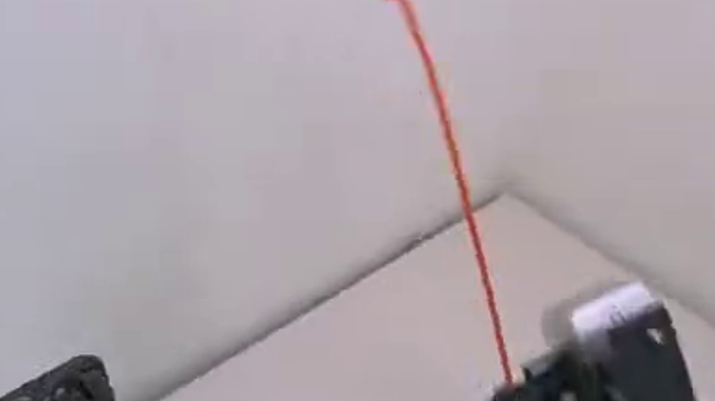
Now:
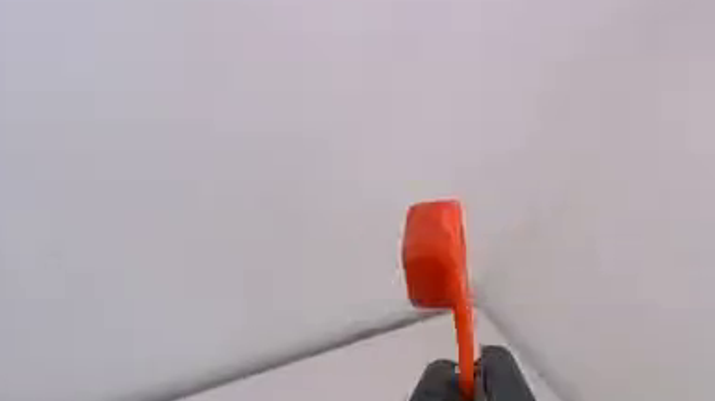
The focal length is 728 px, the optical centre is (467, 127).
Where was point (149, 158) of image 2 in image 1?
[135, 128]
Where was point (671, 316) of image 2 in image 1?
[698, 152]
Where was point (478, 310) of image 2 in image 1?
[512, 197]
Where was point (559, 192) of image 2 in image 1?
[561, 61]
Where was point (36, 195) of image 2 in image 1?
[36, 192]
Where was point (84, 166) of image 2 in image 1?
[73, 151]
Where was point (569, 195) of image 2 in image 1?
[571, 62]
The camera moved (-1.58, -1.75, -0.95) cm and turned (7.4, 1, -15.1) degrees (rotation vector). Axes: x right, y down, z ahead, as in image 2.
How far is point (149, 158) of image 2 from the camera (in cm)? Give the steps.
Same point in image 1: (135, 128)
Lens distortion: small
Without the rotation = (135, 128) rotated by (-7.4, -1, 15.1) degrees = (118, 132)
Shift in x = 118 - 149 = -31 px
Pixels from centre = 118 - 467 = -349 px
Depth = (focal length · move right - pixels from centre · move ahead) / shift = (728 · (-1.58) - (-349) · (-0.95)) / (-31) = (-1150.24 - 331.55) / (-31) = -1481.79 / (-31) = 47.8 cm
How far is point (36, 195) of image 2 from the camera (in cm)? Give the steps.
Same point in image 1: (36, 192)
Lens distortion: small
Without the rotation = (36, 192) rotated by (-7.4, -1, 15.1) degrees = (0, 169)
Shift in x = 0 - 36 = -36 px
Pixels from centre = 0 - 467 = -467 px
Depth = (focal length · move right - pixels from centre · move ahead) / shift = (728 · (-1.58) - (-467) · (-0.95)) / (-36) = (-1150.24 - 443.65) / (-36) = -1593.89 / (-36) = 44.3 cm
